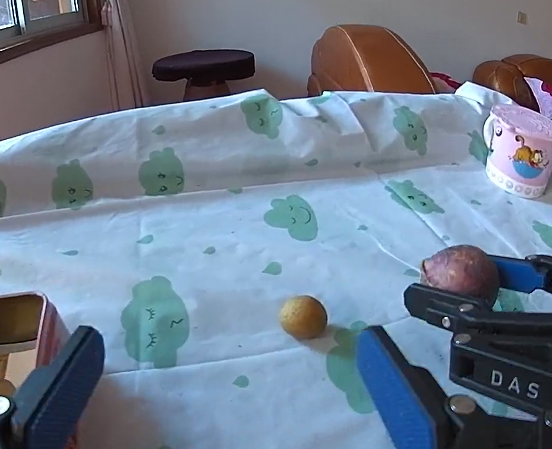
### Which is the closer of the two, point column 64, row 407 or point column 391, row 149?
point column 64, row 407

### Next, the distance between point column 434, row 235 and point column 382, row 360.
about 21.8 centimetres

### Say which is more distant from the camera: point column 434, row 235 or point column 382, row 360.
point column 434, row 235

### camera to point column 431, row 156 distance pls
about 40.2 centimetres

